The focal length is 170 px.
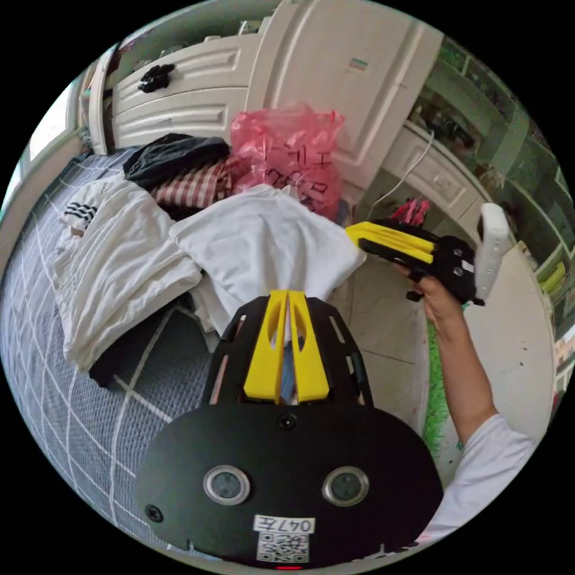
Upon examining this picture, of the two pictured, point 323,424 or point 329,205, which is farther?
point 329,205

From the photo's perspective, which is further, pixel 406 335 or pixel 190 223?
pixel 406 335

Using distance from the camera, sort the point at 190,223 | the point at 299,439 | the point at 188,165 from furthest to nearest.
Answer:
1. the point at 188,165
2. the point at 190,223
3. the point at 299,439

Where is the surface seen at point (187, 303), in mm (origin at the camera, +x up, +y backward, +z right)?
(-20, -234, -162)

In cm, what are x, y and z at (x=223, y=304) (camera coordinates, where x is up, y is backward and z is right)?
(-1.5, -18.4, -7.6)

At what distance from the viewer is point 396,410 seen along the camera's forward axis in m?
0.679

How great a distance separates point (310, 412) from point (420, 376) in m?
1.111

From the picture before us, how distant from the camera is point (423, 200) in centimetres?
40.7

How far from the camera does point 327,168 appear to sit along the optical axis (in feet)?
0.992

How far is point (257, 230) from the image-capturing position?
0.197 m

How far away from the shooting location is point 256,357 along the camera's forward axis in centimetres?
7.3

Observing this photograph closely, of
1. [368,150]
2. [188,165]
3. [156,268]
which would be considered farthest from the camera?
[368,150]

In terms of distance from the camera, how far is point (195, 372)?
0.639 feet

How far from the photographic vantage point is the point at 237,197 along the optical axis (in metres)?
0.229

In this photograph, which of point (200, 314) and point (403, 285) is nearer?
point (200, 314)

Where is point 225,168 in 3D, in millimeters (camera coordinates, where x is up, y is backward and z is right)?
(284, -311, -150)

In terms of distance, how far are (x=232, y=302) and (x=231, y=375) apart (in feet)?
0.417

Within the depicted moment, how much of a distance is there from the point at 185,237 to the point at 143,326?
156mm

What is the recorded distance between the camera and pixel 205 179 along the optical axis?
279 mm

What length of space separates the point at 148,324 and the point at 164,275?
0.344 ft

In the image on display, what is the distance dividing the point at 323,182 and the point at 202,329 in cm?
37.1

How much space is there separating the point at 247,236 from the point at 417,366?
114.7 centimetres

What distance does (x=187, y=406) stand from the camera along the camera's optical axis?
16.8 centimetres
